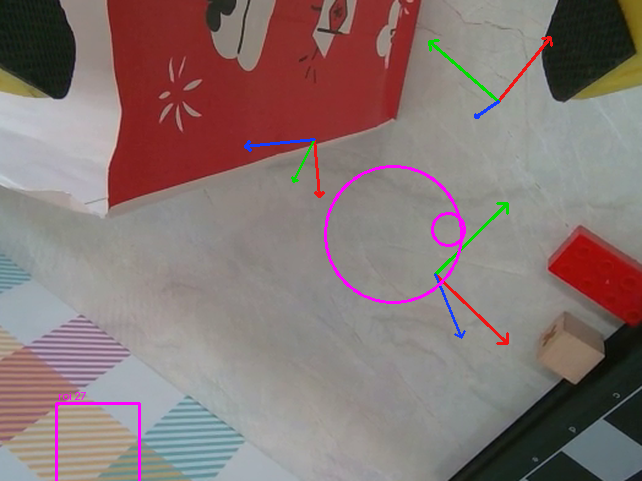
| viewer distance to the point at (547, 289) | 13 inches |
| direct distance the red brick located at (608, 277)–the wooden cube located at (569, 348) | 2 inches |
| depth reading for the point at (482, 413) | 16 inches |
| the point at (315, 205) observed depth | 16 inches |
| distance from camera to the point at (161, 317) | 21 inches |
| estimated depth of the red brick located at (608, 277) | 12 inches |
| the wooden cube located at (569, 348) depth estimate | 12 inches |
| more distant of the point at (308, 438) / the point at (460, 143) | the point at (308, 438) |
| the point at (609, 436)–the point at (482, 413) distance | 4 inches |
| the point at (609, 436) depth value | 12 inches |
